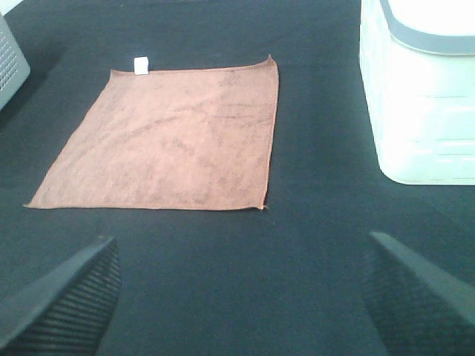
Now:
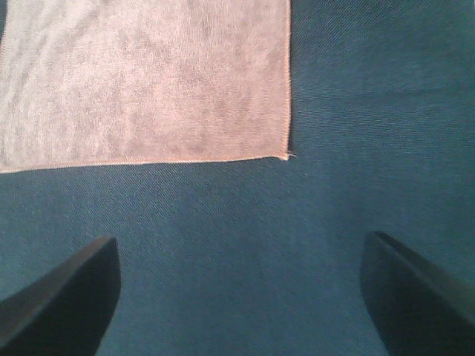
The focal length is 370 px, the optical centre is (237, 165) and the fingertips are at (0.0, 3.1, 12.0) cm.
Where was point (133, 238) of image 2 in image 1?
[137, 258]
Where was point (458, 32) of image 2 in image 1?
[365, 160]
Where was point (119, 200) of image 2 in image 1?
[133, 232]
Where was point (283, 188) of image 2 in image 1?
[257, 229]
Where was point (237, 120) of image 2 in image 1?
[232, 188]
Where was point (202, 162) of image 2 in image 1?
[203, 209]
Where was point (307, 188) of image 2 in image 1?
[274, 230]
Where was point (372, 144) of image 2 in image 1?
[318, 210]
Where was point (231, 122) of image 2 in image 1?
[227, 189]
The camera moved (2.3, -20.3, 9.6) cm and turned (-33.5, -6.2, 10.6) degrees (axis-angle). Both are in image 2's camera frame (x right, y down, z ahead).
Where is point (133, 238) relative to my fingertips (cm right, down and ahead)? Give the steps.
In image 1: (137, 258)
Lens distortion: small
Corrected for the turn = (137, 258) rotated by (33.5, 6.2, -10.6) degrees = (177, 50)
Shift in y = 50 - 238 = -188 px
Pixels from centre = 50 - 165 = -115 px
Depth = (focal length * move down - pixels from centre * move ahead) / shift = (370 * (-20.3) - (-115) * 9.6) / (-188) = (-7511 - (-1104)) / (-188) = -6407 / (-188) = 34.1 cm
Right of the camera = (x - centre x) * depth / focal length = (133 - 237) * 34.1 / 370 = -9.6 cm
Down from the camera = (y - centre y) * depth / focal length = (238 - 165) * 34.1 / 370 = 6.7 cm
Offset = (right, down, depth) - fingertips = (-9.6, 6.7, 34.1) - (0.0, 3.1, 12.0) = (-9.6, 3.6, 22.1) cm
Between the fingers? no
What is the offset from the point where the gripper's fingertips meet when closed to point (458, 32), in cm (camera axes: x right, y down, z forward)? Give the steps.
In image 1: (365, 160)
Lens distortion: small
Corrected for the turn = (365, 160) rotated by (33.5, 6.2, -10.6) degrees = (422, -132)
Shift in y = -132 - 32 = -164 px
Pixels from centre = -132 - 165 = -297 px
Depth = (focal length * move down - pixels from centre * move ahead) / shift = (370 * (-20.3) - (-297) * 9.6) / (-164) = (-7511 - (-2851.2)) / (-164) = -4659.8 / (-164) = 28.4 cm
Right of the camera ~ 16.7 cm
Down from the camera ~ -10.1 cm
Offset = (right, down, depth) - fingertips = (16.7, -10.1, 28.4) - (0.0, 3.1, 12.0) = (16.7, -13.2, 16.4) cm
Between the fingers? no
